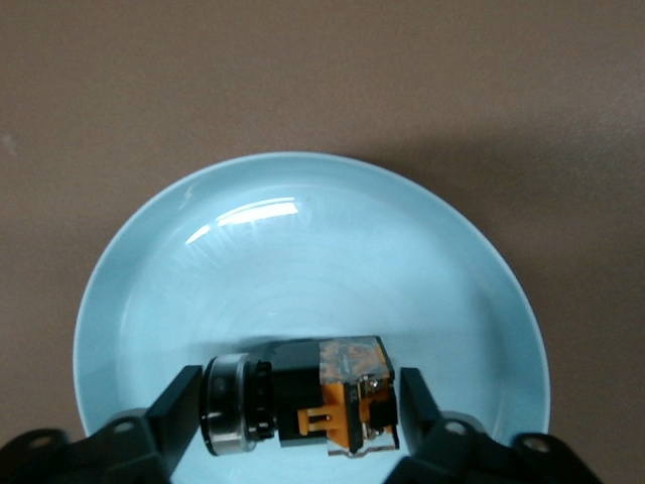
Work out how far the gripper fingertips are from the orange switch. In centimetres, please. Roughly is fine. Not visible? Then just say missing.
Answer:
4 centimeters
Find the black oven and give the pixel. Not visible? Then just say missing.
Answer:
missing
